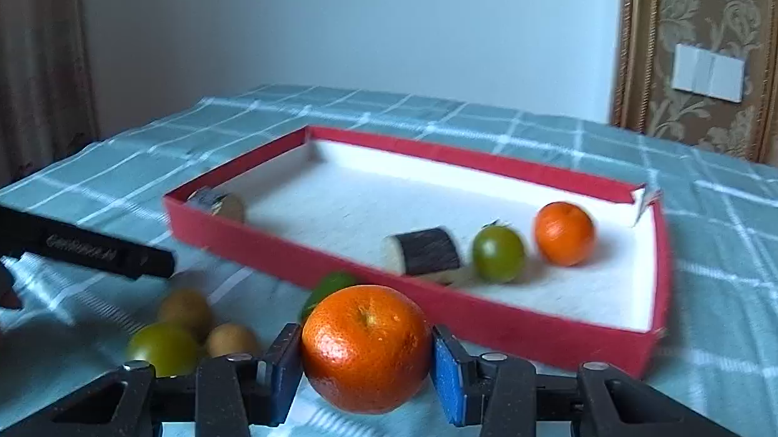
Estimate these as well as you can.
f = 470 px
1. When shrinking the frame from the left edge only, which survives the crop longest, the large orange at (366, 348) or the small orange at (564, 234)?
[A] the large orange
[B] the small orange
B
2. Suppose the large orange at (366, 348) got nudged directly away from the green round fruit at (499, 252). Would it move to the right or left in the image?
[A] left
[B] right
A
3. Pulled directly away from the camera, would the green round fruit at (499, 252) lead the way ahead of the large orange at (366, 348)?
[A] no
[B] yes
B
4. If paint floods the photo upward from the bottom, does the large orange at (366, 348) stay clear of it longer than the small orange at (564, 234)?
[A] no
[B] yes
A
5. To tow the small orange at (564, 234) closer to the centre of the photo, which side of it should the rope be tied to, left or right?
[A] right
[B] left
B
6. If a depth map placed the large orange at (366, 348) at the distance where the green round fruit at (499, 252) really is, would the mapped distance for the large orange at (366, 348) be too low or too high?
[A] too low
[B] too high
B
